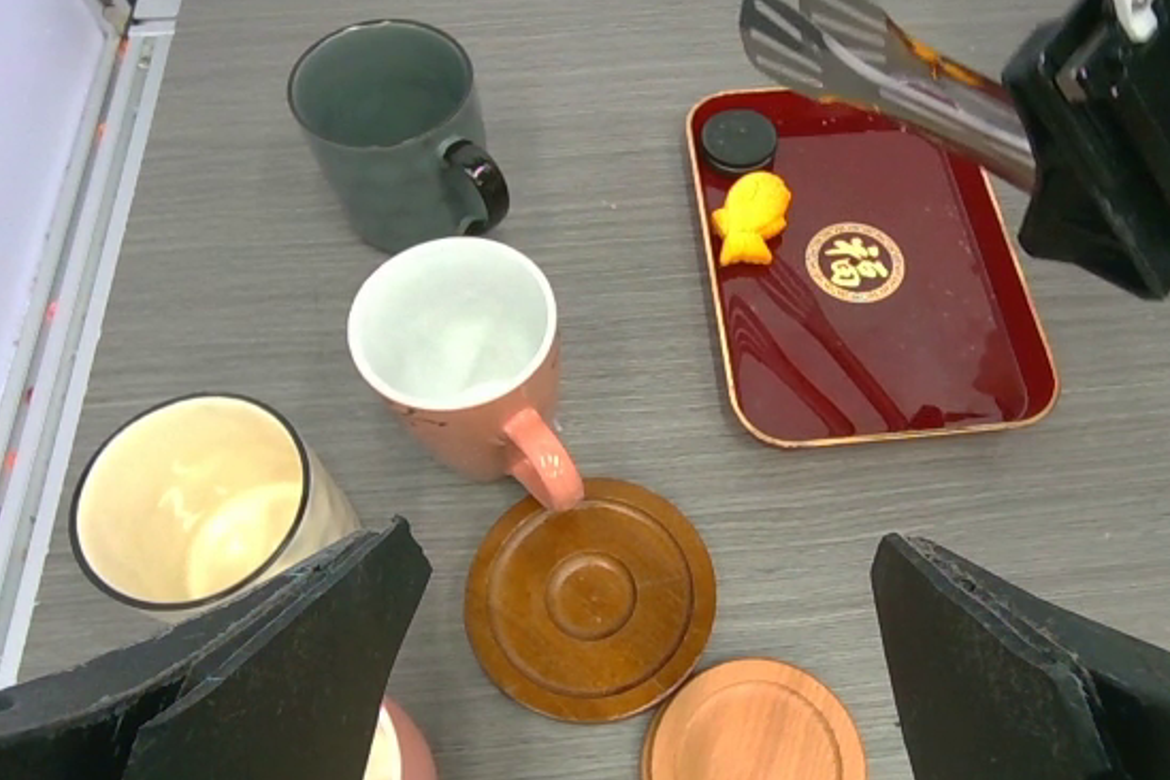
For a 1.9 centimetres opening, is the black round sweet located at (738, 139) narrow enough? no
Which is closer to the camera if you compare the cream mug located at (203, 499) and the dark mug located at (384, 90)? the cream mug
